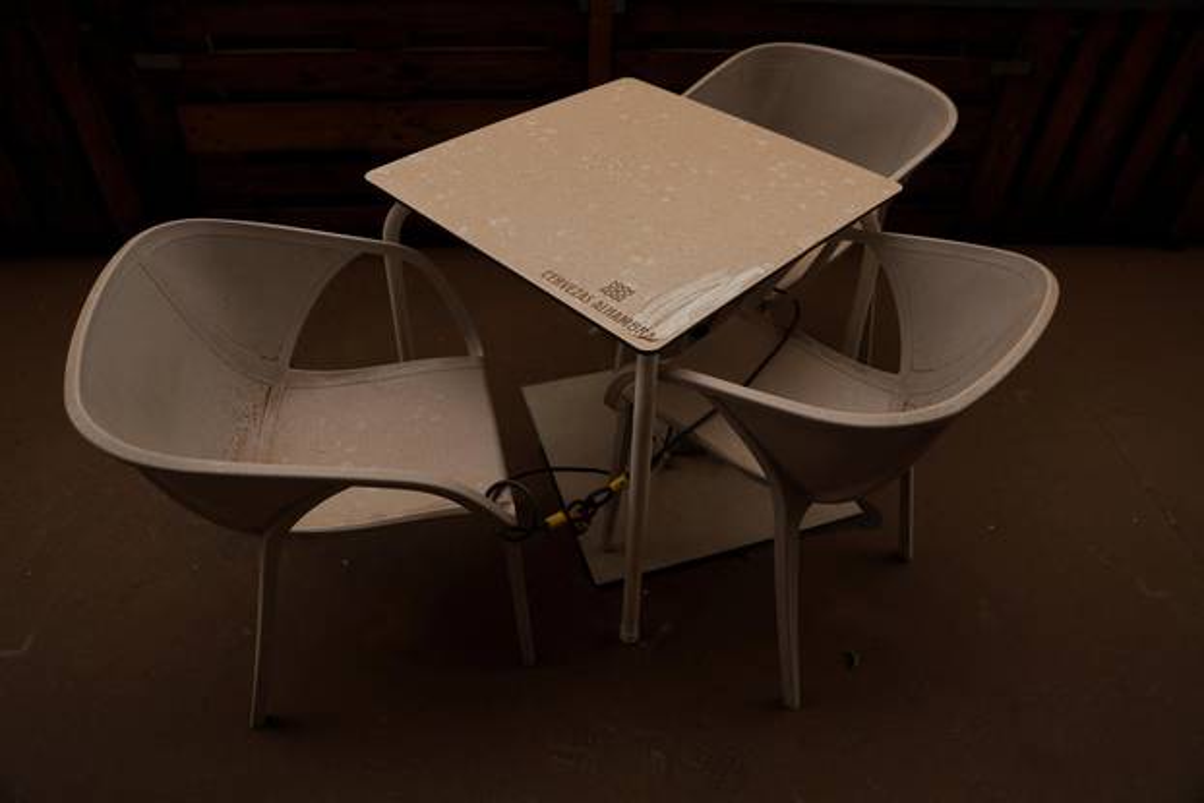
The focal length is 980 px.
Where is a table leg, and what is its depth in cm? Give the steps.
Pixel: (639, 486)
Edges: (628, 641), (647, 355)
Size in the image = √((647 − 628)² + (641 − 355)²) = 287 px
Real size ≈ 42.9 cm
Depth = focal length × real size ÷ size in the image = 980 × 42.9 ÷ 287 = 146.5 cm
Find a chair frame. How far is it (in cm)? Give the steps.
Pixel: (293, 478)
Edges: (95, 285), (533, 649)
Size in the image = √((533 − 95)² + (649 − 285)²) = 570 px
Real size ≈ 72.9 cm
Depth = focal length × real size ÷ size in the image = 980 × 72.9 ÷ 570 = 125.3 cm
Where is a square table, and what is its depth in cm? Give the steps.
Pixel: (635, 223)
Edges: (368, 177), (891, 196)
Size in the image = √((891 − 368)² + (196 − 177)²) = 523 px
Real size ≈ 81.7 cm
Depth = focal length × real size ÷ size in the image = 980 × 81.7 ÷ 523 = 153.1 cm
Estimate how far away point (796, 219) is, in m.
1.494
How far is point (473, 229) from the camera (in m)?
1.466
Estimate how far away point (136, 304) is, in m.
1.328
